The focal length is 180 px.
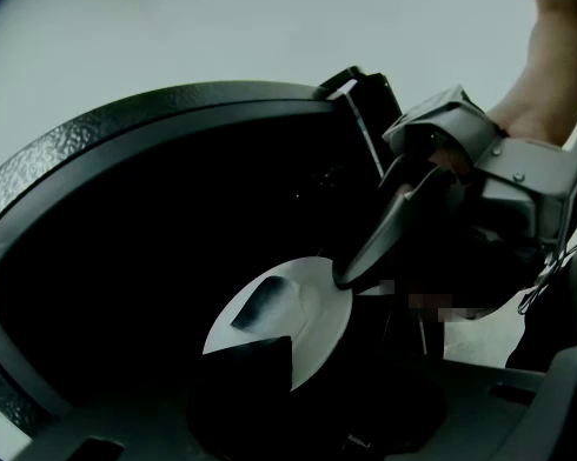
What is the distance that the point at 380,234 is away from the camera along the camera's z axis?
95 millimetres

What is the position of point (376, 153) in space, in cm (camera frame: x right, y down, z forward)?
(12.1, -11.3, 22.8)

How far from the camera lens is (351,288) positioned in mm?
110

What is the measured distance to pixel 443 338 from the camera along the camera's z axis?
329 mm

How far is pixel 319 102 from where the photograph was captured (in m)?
0.166

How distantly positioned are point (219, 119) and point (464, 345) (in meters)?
1.092

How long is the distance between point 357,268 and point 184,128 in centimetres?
12.3

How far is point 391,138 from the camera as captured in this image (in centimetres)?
10.9

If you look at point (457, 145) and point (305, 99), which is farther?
point (305, 99)

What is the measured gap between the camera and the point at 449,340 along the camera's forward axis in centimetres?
55.0

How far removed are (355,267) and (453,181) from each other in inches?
3.19

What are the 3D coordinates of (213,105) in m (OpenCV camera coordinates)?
(-0.042, -0.070, 0.088)

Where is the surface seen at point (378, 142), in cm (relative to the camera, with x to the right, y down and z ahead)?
(12.0, -12.5, 21.8)

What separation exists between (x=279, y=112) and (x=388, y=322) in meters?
0.349

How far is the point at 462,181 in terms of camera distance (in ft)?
0.249

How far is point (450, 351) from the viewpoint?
507mm

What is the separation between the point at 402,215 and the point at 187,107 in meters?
0.127

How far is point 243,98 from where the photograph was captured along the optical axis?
10.2cm

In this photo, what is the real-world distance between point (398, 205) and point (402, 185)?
22mm
